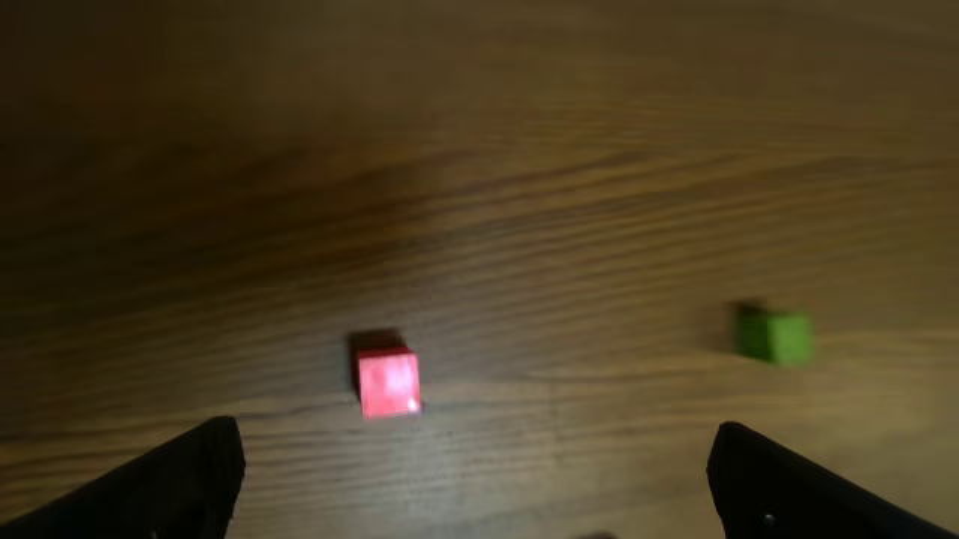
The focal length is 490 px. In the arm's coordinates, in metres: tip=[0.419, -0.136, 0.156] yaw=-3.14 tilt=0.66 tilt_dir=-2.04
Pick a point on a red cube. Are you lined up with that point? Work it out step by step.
Red cube: at (387, 367)
Spot straight below the gripper: (388, 376)
Offset right in the image ≈ -0.001 m
Offset up in the image ≈ 0.004 m
Image right, in the arm's axes = (cos(yaw), sin(yaw)) = (cos(-3.14), sin(-3.14)) = (-1.000, -0.002)
Image up, in the arm's axes = (-sin(yaw), cos(yaw)) = (0.002, -1.000)
Move = offset right × image right + offset up × image up = -0.001 × (-1.000, -0.002) + 0.004 × (0.002, -1.000) = (0.001, -0.004) m
Target = tip + move = (0.419, -0.136) + (0.001, -0.004) = (0.420, -0.140) m
Distance to move = √(0.001² + (-0.004)²) = 0.004 m
Lined up (within 0.02 m)? 0.004 < 0.02, so yes
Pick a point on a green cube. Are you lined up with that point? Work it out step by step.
Green cube: at (773, 339)
Spot straight below the gripper: (388, 376)
Offset right in the image ≈ 0.228 m
Offset up in the image ≈ 0.021 m
Image right, in the arm's axes = (cos(yaw), sin(yaw)) = (cos(-3.14), sin(-3.14)) = (-1.000, -0.002)
Image up, in the arm's axes = (-sin(yaw), cos(yaw)) = (0.002, -1.000)
Move = offset right × image right + offset up × image up = 0.228 × (-1.000, -0.002) + 0.021 × (0.002, -1.000) = (-0.228, -0.021) m
Target = tip + move = (0.419, -0.136) + (-0.228, -0.021) = (0.191, -0.157) m
Distance to move = √((-0.228)² + (-0.021)²) = 0.229 m
Lined up (within 0.02 m)? 0.229 ≥ 0.02, so no
